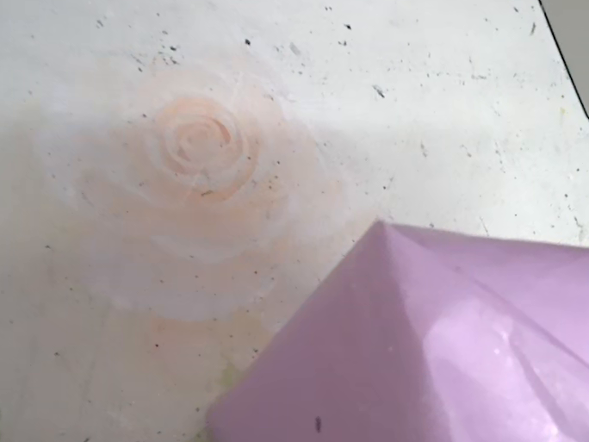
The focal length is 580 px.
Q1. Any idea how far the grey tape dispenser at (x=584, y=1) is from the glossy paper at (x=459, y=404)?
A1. around 32.6cm

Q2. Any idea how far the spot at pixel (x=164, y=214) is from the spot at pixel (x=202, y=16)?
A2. around 8.1cm

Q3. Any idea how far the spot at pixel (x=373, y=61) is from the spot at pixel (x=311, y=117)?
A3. around 4.9cm

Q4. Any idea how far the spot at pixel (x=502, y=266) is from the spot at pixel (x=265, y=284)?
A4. around 13.5cm

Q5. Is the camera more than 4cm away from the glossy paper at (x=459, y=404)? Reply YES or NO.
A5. YES

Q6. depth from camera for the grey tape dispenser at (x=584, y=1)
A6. around 33.0cm

